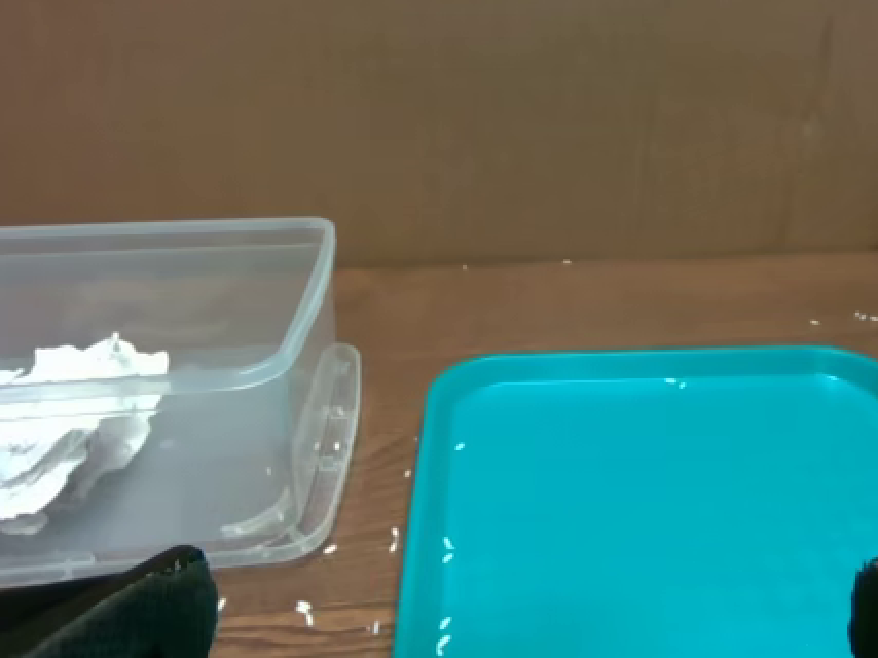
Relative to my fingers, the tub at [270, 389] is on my left.
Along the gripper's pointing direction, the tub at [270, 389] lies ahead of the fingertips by 159 mm.
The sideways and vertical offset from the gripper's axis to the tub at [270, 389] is 105 mm to the left and 59 mm down.
